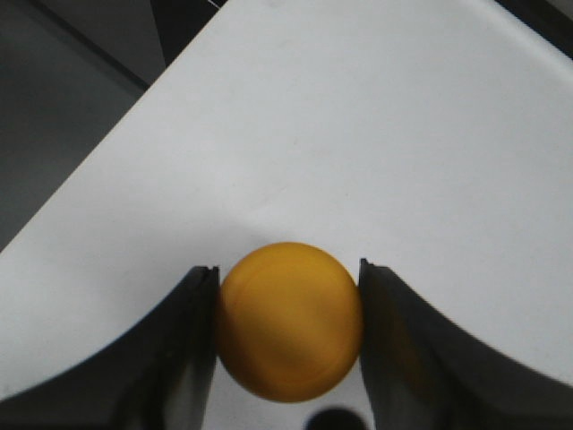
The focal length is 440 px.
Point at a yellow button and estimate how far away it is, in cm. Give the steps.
Position in the image: (289, 322)
Edges: (289, 243), (289, 401)
Size in pixels = 401 - 243 = 158 px
Actual size ≈ 4.0 cm
Depth = focal length · actual size / size in pixels = 440 · 4.0 / 158 = 11.1 cm
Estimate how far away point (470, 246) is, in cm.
20.1
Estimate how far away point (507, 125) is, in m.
0.215
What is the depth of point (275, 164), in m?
0.196
